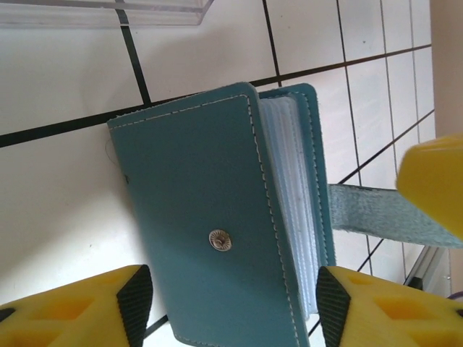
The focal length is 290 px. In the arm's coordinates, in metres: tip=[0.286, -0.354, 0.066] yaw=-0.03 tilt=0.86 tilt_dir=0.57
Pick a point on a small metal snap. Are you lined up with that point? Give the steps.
Small metal snap: at (219, 238)
Going straight down, the gripper lands at: (196, 264)
Error right in the picture ~ 0.002 m
Error up in the picture ~ 0.011 m
Picture right, in the arm's axes = (cos(yaw), sin(yaw)) = (cos(-0.03), sin(-0.03)) = (1.000, -0.030)
Picture up, in the arm's axes = (-sin(yaw), cos(yaw)) = (0.030, 1.000)
Move = error right * picture right + error up * picture up = 0.002 * (1.000, -0.030) + 0.011 * (0.030, 1.000) = (0.002, 0.011) m
Target = tip + move = (0.286, -0.354) + (0.002, 0.011) = (0.288, -0.343) m
Length of the move = sqrt(0.002**2 + 0.011**2) = 0.011 m
Lined up (within 0.02 m)? 0.011 < 0.02, so yes
